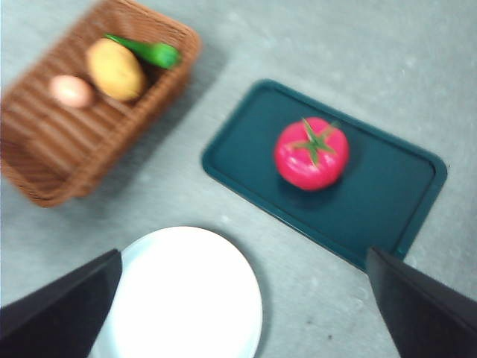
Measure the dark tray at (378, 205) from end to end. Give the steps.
Physical size ≈ 26.4 cm
Opposite edges: (227, 122), (420, 224)
Apparent size = sqrt((420 - 227)^2 + (224 - 122)^2) = 218 px
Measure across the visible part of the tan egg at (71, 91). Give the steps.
Physical size ≈ 4.0 cm
Opposite edges: (68, 105), (75, 77)
Apparent size = sqrt((75 - 68)^2 + (105 - 77)^2) = 29 px
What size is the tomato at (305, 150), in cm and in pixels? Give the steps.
Physical size ≈ 7.8 cm
Opposite edges: (278, 137), (343, 169)
Apparent size = sqrt((343 - 278)^2 + (169 - 137)^2) = 72 px
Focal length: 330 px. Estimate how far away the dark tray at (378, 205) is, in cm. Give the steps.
Depth = focal length * physical size / apparent size = 330 * 26.4 / 218 = 40.0 cm
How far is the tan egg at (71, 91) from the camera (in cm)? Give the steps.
Depth = focal length * physical size / apparent size = 330 * 4.0 / 29 = 45.5 cm
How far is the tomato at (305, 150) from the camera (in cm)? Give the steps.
Depth = focal length * physical size / apparent size = 330 * 7.8 / 72 = 35.8 cm
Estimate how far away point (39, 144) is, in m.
0.482
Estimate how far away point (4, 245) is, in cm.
43.8
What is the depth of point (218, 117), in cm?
46.8
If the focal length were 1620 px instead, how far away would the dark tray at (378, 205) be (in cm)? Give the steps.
Depth = focal length * physical size / apparent size = 1620 * 26.4 / 218 = 196.2 cm
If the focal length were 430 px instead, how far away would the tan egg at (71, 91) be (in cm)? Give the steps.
Depth = focal length * physical size / apparent size = 430 * 4.0 / 29 = 59.3 cm
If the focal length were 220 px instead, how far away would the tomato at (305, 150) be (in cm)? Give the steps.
Depth = focal length * physical size / apparent size = 220 * 7.8 / 72 = 23.8 cm
